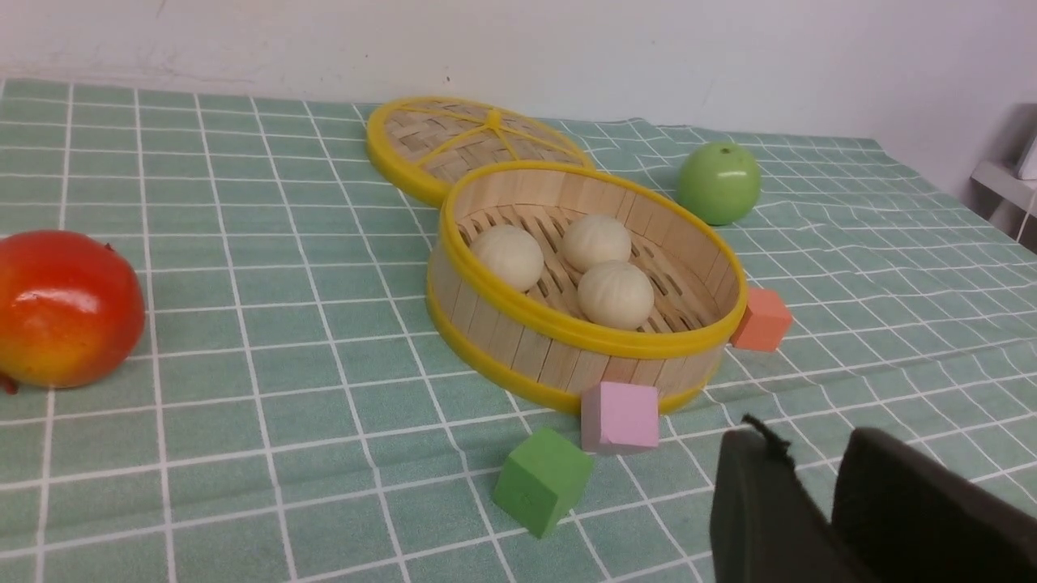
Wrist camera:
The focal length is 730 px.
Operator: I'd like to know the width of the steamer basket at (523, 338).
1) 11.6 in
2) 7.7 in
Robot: 2
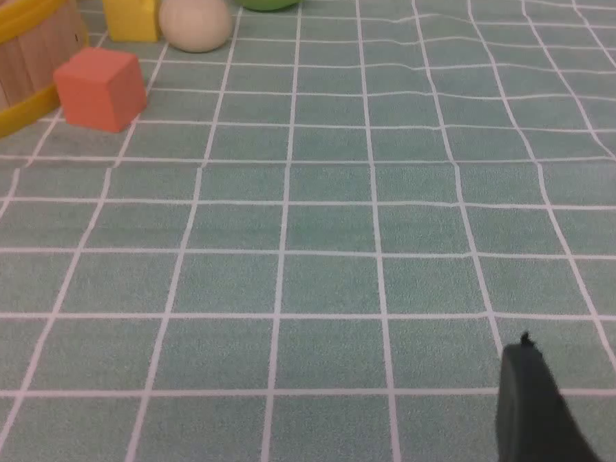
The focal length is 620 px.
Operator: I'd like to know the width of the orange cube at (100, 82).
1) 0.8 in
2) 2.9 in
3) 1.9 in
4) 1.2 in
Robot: 3
